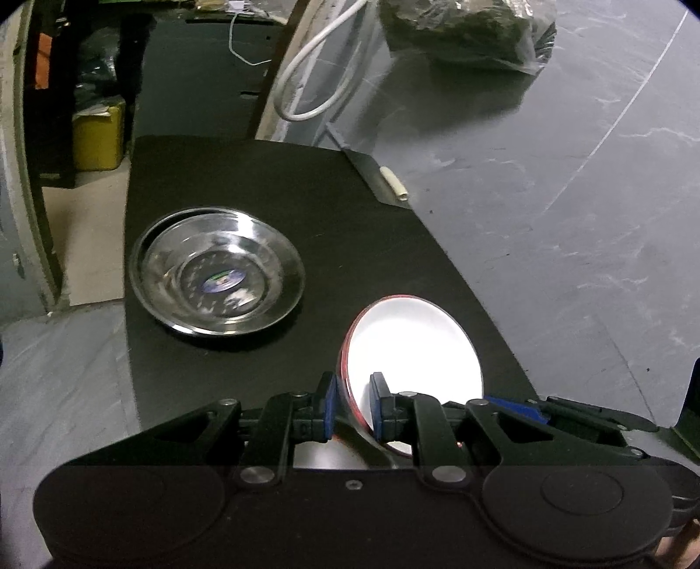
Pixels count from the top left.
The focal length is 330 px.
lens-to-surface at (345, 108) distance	71.0 cm
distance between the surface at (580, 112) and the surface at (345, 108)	56.1 cm
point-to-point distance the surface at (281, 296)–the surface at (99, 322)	98.8 cm
